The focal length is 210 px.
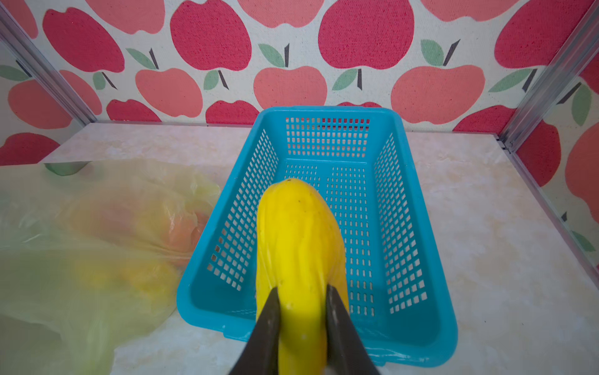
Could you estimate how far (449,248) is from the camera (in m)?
0.33

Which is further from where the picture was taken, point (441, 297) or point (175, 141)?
point (175, 141)

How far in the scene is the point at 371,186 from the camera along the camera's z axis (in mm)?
418

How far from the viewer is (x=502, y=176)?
408 millimetres

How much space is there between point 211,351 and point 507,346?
1.192 feet

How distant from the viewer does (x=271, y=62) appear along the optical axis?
49.8 cm

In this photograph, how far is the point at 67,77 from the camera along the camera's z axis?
1.964ft

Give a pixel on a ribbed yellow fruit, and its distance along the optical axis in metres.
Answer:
(298,233), 0.087 metres

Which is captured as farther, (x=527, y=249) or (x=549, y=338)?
(x=527, y=249)

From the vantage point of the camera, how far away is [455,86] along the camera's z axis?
0.45m

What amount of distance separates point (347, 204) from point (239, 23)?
1.397 ft

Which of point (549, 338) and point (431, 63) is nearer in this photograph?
point (549, 338)

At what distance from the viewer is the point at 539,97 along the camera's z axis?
41.5 centimetres

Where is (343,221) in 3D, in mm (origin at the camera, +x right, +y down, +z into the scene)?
(76, 66, 371)

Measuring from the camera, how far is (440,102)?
47.5cm

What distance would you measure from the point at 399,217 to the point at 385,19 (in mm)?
353

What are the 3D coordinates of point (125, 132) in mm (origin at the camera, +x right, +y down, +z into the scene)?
(-510, -131, 608)

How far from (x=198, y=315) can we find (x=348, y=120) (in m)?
0.36
